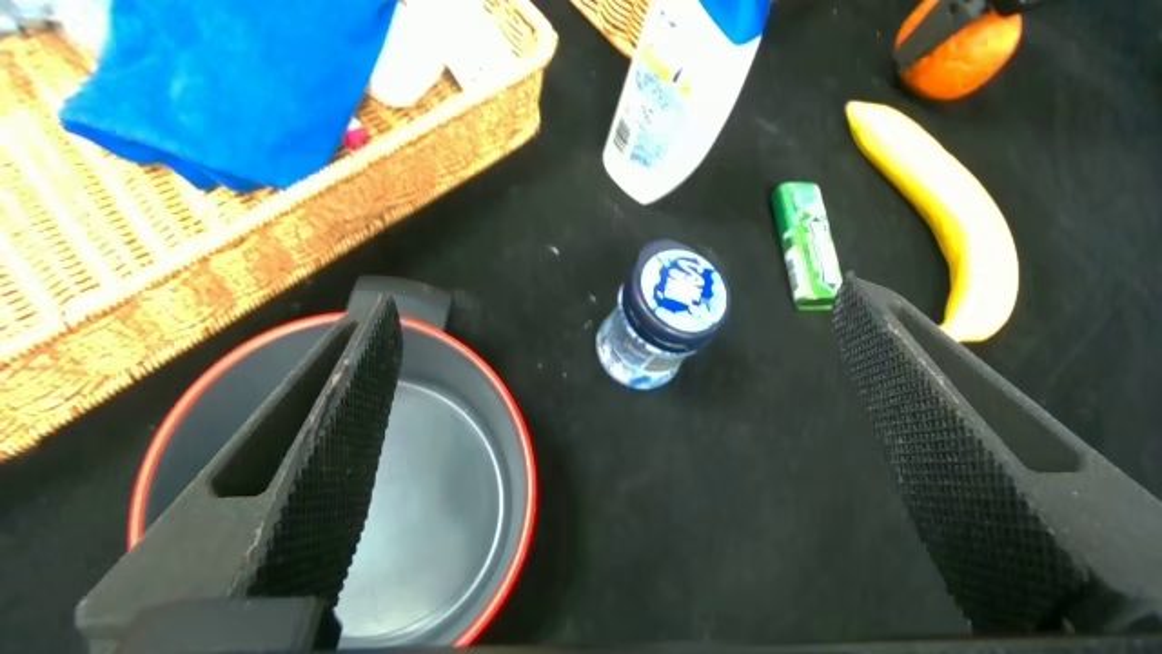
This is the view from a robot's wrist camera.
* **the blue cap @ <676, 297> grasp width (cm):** 4.5
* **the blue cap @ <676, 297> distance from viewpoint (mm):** 259
